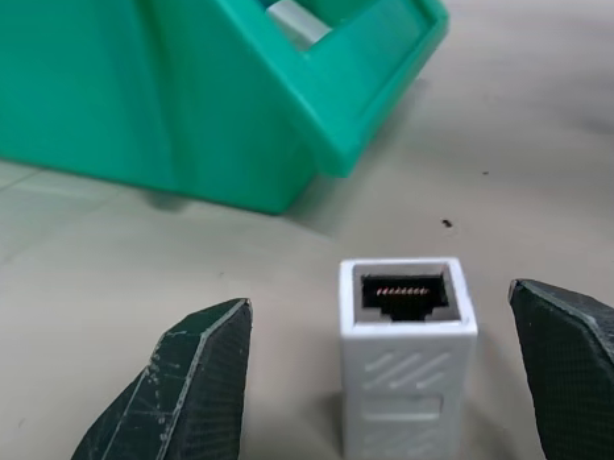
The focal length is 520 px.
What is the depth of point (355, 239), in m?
0.14
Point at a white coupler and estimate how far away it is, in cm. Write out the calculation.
Pixel: (405, 356)
Endpoints: (341, 361), (469, 358)
Apparent size = sqrt((469 - 341)^2 + (361 - 358)^2) = 128 px
Physical size ≈ 2.0 cm
Depth = focal length * physical size / apparent size = 520 * 2.0 / 128 = 8.1 cm
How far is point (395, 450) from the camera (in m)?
0.10
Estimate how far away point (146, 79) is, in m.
0.13
